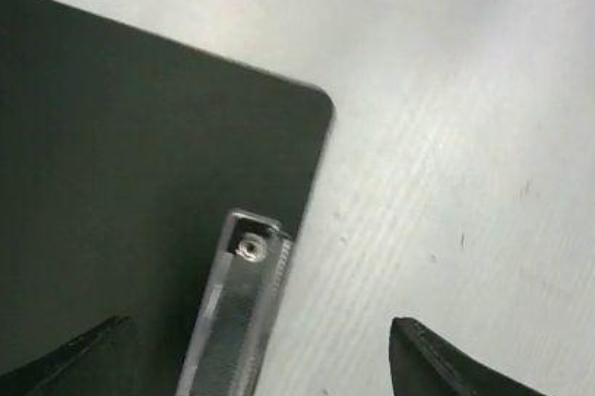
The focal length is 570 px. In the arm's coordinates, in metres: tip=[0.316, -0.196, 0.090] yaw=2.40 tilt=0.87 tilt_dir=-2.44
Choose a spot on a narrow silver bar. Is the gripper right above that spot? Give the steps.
Narrow silver bar: pixel (236, 322)
Where the gripper would land: (238, 301)
Offset right in the image ~ -0.001 m
Offset up in the image ~ -0.009 m
Image right, in the arm's axes = (cos(yaw), sin(yaw)) = (cos(2.40), sin(2.40)) = (-0.737, 0.675)
Image up, in the arm's axes = (-sin(yaw), cos(yaw)) = (-0.675, -0.737)
Move = offset right * image right + offset up * image up = -0.001 * (-0.737, 0.675) + (-0.009) * (-0.675, -0.737) = (0.007, 0.006) m
Target = tip + move = (0.316, -0.196) + (0.007, 0.006) = (0.323, -0.190) m
Distance to move = sqrt(0.007**2 + 0.006**2) = 0.009 m
Lined up (within 0.02 m)? 0.009 < 0.02, so yes
